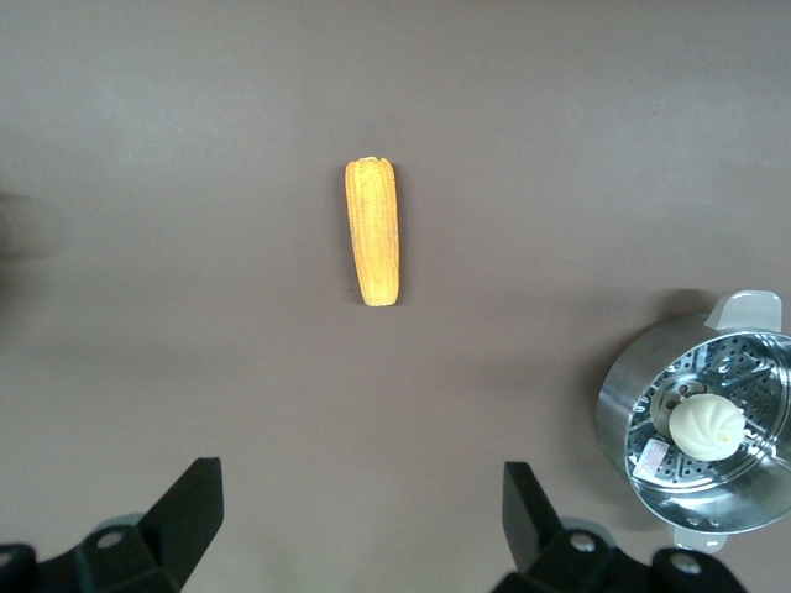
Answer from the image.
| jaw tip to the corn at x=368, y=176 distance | 35.8 cm. |
